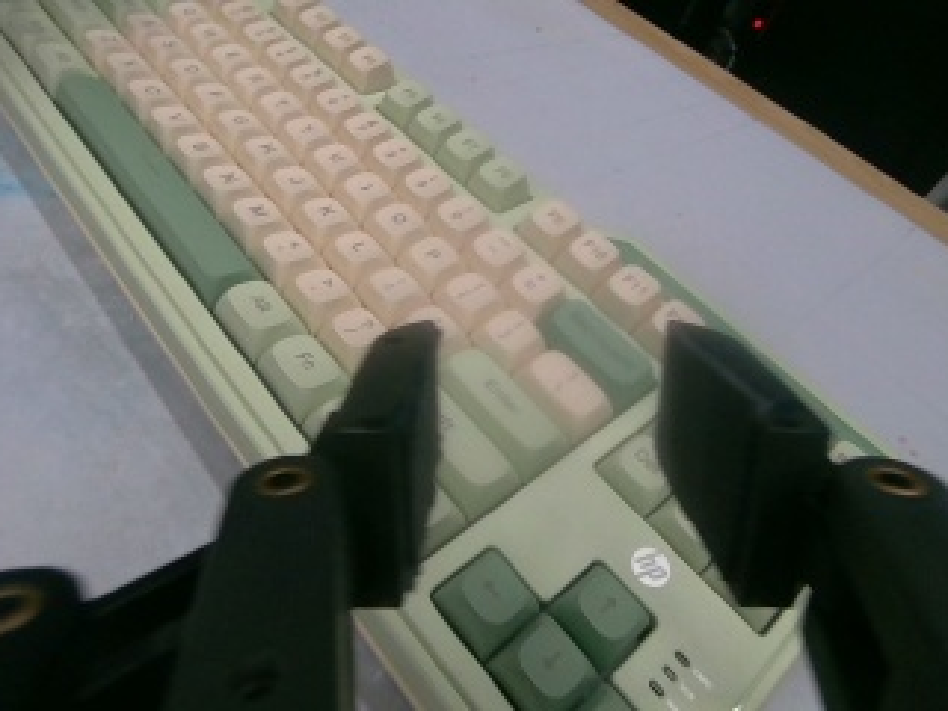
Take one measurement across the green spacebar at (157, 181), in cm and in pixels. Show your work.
Physical span ~ 1.7 cm
Opposite edges: (131, 201), (174, 169)
Apparent span = sqrt((174 - 131)**2 + (201 - 169)**2) = 54 px
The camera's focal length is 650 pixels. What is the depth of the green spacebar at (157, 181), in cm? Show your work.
Depth = focal length * physical span / apparent span = 650 * 1.7 / 54 = 20.5 cm
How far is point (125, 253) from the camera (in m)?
0.192
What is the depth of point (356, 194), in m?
0.218
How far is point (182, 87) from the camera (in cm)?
23.9
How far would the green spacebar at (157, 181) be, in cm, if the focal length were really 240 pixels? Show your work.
Depth = focal length * physical span / apparent span = 240 * 1.7 / 54 = 7.6 cm
